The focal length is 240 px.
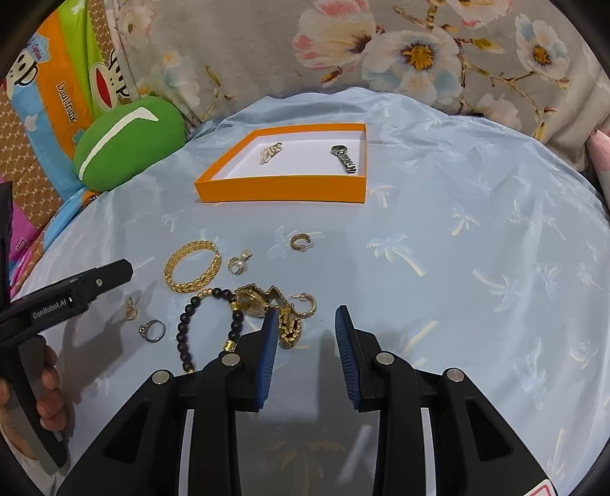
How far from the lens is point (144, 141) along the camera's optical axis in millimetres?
447

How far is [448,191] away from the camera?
239 mm

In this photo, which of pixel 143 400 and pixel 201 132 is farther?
pixel 201 132

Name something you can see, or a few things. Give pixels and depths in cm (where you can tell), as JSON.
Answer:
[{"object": "small gold charm", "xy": [131, 311], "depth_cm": 16.8}, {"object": "pale blue palm-print bedsheet", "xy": [457, 267], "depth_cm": 16.4}, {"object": "grey floral blanket", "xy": [381, 57]}, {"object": "braided gold bangle", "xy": [192, 267]}, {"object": "silver link watch", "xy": [345, 157], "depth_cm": 30.5}, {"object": "pearl drop earring", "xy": [238, 263], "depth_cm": 18.9}]

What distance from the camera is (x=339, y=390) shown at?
0.379 ft

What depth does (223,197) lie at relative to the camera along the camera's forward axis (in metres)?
0.27

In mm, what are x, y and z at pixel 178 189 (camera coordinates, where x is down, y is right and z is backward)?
(-110, -209, -334)

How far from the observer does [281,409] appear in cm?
11.1

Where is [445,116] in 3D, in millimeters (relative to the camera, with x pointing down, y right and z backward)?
(-272, 271, -341)

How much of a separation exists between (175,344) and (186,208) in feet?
0.66

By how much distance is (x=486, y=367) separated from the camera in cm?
10.3

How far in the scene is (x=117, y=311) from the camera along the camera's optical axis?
170 millimetres

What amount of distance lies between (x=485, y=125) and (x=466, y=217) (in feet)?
1.11

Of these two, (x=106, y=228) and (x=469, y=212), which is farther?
(x=106, y=228)

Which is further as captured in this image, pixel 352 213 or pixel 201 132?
pixel 201 132

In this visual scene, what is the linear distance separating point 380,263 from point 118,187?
60.1 cm

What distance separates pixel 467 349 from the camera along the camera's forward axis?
0.382 feet

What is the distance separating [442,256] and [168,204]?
1.161 feet
